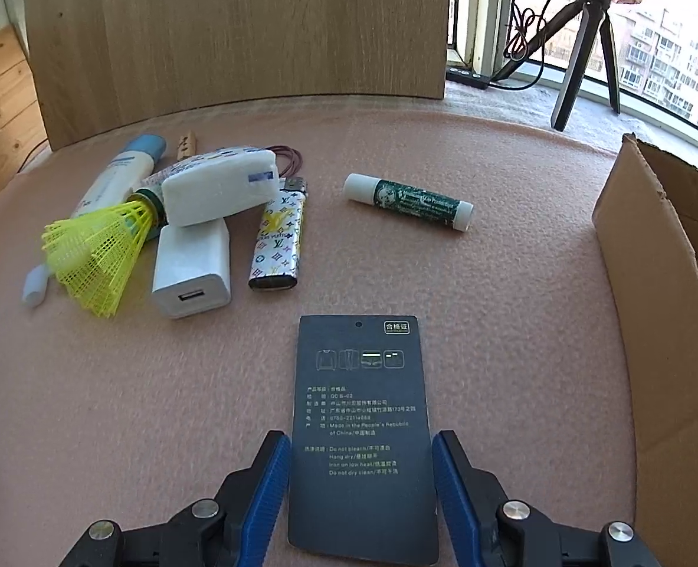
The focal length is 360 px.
What's the distance to the cardboard box seen at (670, 314) from the camera position in mm? A rough figure will do.
Answer:
approx. 97 mm
What's the distance to point (171, 266) from the camera position in mm? A rough figure will do.
Answer:
approx. 152 mm
What's the distance to point (107, 210) from the camera position in mm? A rough figure will do.
Answer:
approx. 158 mm
